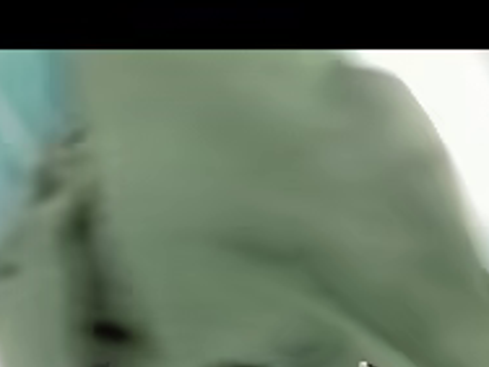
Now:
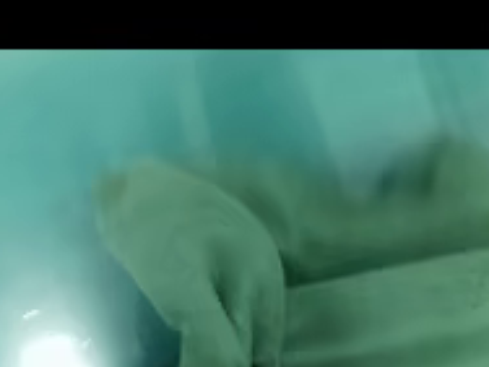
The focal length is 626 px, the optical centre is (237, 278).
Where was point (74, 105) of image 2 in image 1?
out of view
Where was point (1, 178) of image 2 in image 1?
out of view
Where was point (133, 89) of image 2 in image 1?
out of view
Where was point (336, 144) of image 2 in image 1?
out of view
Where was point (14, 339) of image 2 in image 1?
out of view
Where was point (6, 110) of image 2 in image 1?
out of view
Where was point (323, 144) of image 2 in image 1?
out of view
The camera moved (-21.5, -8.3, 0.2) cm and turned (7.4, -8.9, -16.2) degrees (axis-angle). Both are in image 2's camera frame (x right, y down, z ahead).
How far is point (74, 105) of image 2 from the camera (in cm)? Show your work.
In image 1: out of view, so can't triangulate
Estimated depth ≈ 33.7 cm
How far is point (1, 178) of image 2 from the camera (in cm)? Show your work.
In image 1: out of view, so can't triangulate
Estimated depth ≈ 33.1 cm
